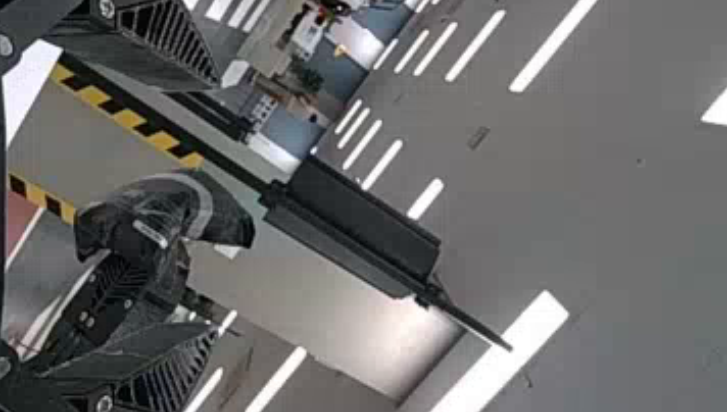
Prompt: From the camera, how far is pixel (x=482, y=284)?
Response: 2.91 m

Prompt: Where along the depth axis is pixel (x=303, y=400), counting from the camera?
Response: 4.18 m

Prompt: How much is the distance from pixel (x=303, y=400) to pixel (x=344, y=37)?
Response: 8.27 m

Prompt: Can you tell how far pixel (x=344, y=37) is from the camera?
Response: 10.15 m

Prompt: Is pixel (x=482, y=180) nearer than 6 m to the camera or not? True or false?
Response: True

